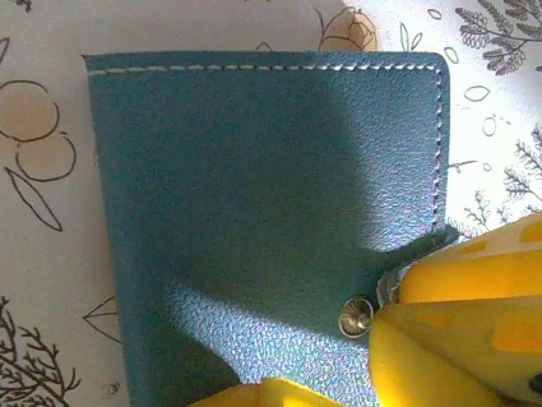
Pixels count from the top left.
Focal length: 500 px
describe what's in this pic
A teal leather-like item with light stitching and a metal snap lies on a white surface printed with plants and fruit, with yellow gripper fingers at the lower edge.

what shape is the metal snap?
The metal snap is round.

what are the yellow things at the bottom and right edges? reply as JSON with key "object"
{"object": "gripper fingers"}

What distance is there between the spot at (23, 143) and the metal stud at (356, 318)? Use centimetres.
7.0cm.

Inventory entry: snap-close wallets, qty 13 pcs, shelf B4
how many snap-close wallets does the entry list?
The entry lists 13 pcs.

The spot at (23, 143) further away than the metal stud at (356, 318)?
No.

